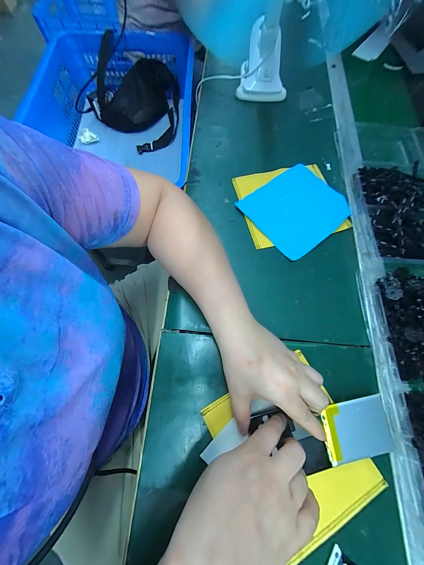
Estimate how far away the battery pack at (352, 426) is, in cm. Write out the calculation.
Endpoints: (325, 444), (389, 428)
True span ≈ 7.6 cm
Apparent span = √((389 − 325)² + (444 − 428)²) = 66 px
Focal length ≈ 220 px
Distance from the camera = focal length × true span / apparent span = 220 × 7.6 / 66 = 25.3 cm
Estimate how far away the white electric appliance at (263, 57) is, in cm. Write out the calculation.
Endpoints: (266, 14), (266, 102)
True span ≈ 18.8 cm
Apparent span = 102 − 14 = 88 px
Distance from the camera = focal length × true span / apparent span = 220 × 18.8 / 88 = 47.0 cm
